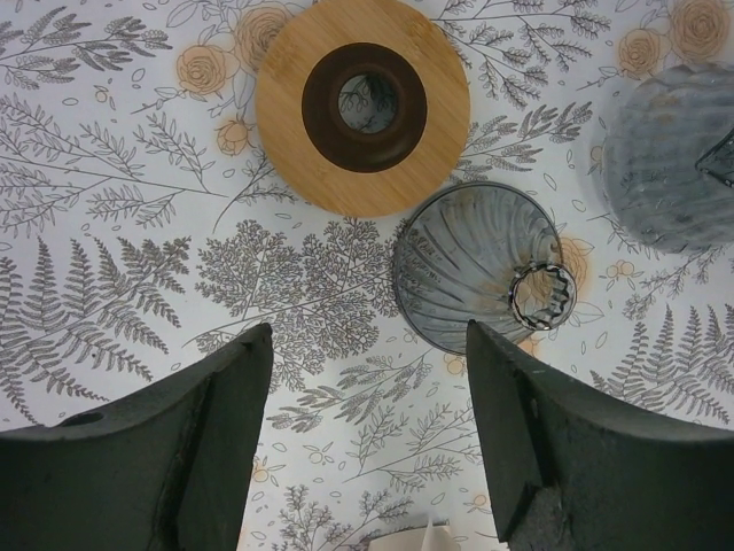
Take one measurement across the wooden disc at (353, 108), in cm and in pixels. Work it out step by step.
Real span ≈ 11.8 cm
Opposite edges: (256, 108), (468, 108)
Span in pixels = 468 − 256 = 212 px
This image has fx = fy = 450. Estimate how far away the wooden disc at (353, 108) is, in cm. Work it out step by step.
Distance from the camera = focal length × real span ÷ span in pixels = 450 × 11.8 ÷ 212 = 25.0 cm
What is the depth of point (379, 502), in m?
0.296
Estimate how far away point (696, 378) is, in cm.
30.8
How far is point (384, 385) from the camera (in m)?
0.285
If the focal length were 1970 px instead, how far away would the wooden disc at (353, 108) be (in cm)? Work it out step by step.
Distance from the camera = focal length × real span ÷ span in pixels = 1970 × 11.8 ÷ 212 = 109.7 cm
